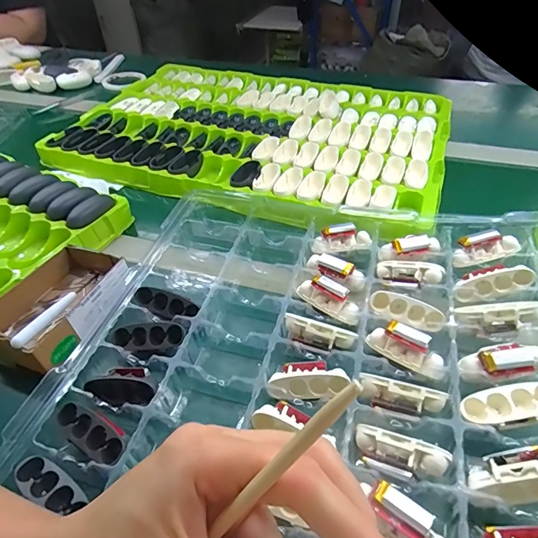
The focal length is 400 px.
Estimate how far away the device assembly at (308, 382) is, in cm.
31.6
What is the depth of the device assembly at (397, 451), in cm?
26.6
